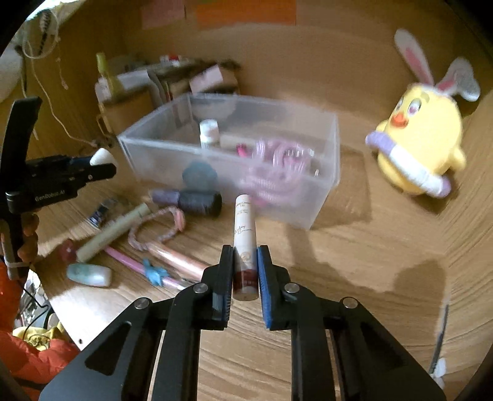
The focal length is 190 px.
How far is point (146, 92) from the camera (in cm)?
25.9
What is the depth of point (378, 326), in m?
0.046
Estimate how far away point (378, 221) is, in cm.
19.8
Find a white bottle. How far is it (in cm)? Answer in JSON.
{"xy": [209, 130], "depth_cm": 24.8}
